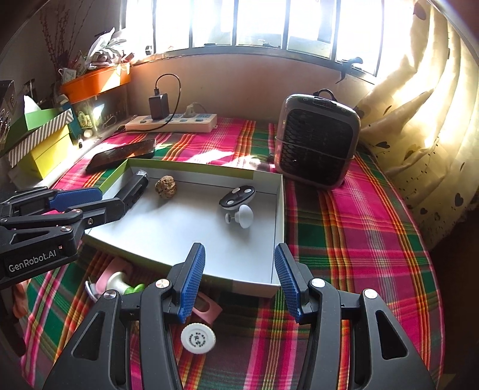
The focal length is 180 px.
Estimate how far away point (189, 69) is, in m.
0.44
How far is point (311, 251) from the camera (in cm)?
19.0
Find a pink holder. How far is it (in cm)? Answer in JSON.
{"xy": [207, 309], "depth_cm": 12.7}
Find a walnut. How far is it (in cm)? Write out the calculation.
Pixel: (165, 186)
Edge pixels: (160, 178), (173, 195)
Apparent size = sqrt((173 - 160)**2 + (195 - 178)**2) = 21 px
Physical size ~ 2.7 cm
Depth = focal length * physical size / apparent size = 180 * 2.7 / 21 = 23.1 cm
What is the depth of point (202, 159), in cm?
31.1
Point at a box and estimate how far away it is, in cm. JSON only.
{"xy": [155, 236], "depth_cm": 19.4}
